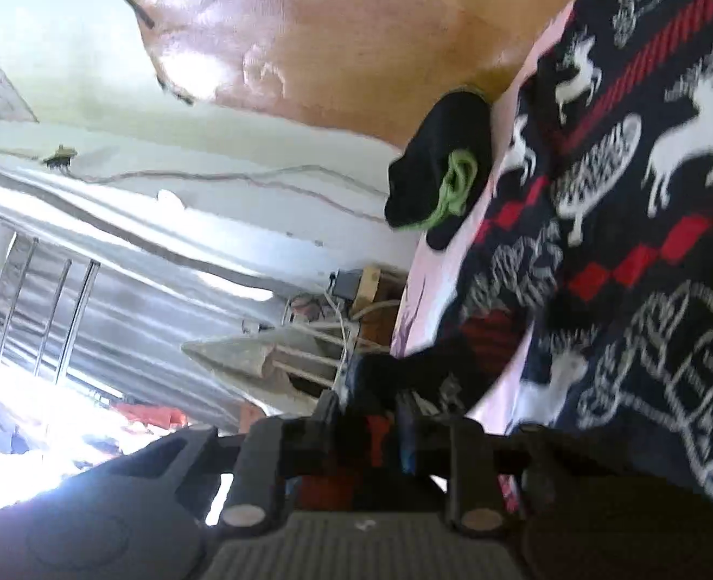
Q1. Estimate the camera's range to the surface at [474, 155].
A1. 0.340 m

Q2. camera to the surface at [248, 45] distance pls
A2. 0.431 m

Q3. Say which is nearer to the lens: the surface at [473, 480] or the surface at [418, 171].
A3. The surface at [473, 480]

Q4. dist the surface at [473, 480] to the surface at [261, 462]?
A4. 0.042 m

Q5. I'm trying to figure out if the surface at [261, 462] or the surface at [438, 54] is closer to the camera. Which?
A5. The surface at [261, 462]

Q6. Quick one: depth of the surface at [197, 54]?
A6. 0.450 m

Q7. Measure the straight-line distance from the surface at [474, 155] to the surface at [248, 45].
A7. 0.321 m

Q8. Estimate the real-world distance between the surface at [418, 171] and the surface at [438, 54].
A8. 0.142 m

